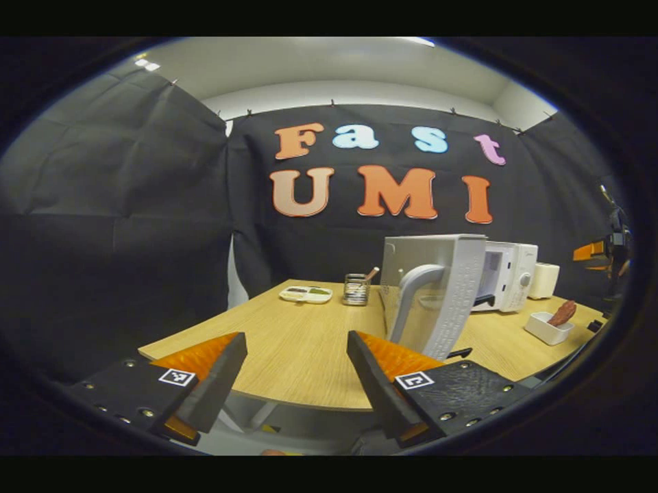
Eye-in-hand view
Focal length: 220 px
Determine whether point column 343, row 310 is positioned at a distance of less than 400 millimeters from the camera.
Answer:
No
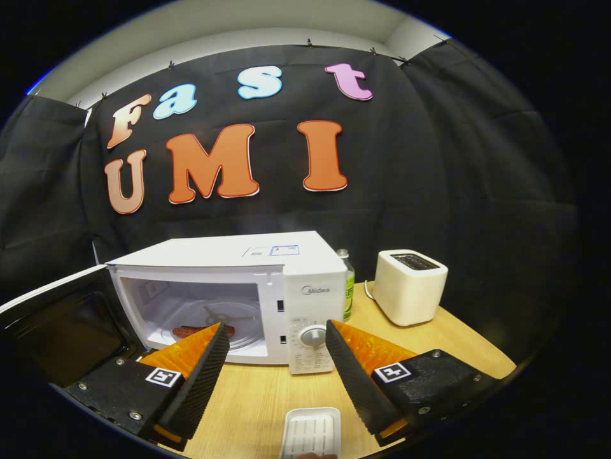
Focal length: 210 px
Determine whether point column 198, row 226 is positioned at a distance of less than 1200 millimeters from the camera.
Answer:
Yes
